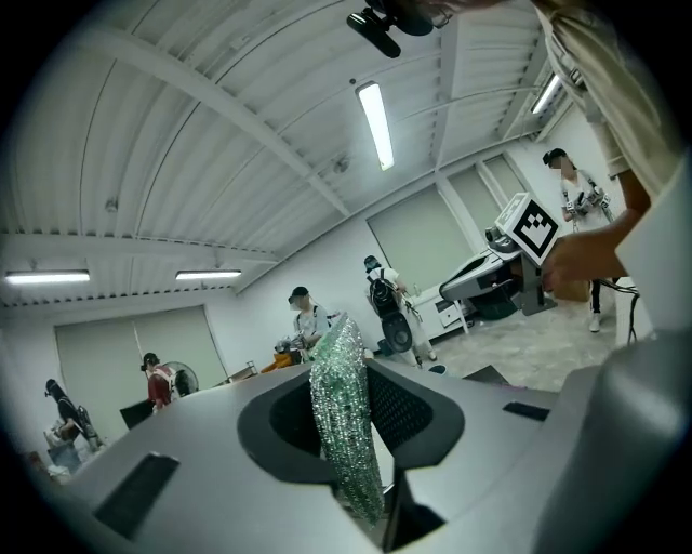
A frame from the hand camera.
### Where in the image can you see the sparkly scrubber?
<347, 412>

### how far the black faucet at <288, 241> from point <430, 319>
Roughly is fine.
not in view

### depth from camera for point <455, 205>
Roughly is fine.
8 feet

